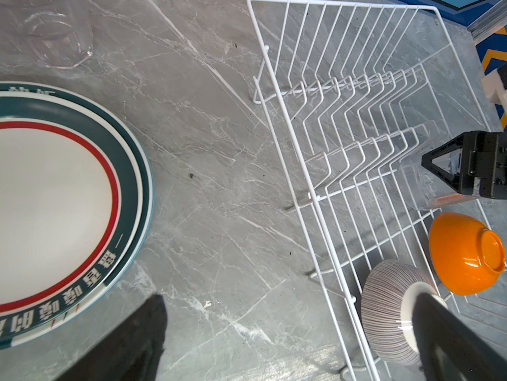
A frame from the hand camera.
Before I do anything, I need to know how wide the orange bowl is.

about 9.9 centimeters

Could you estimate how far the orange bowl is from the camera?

about 35.4 centimeters

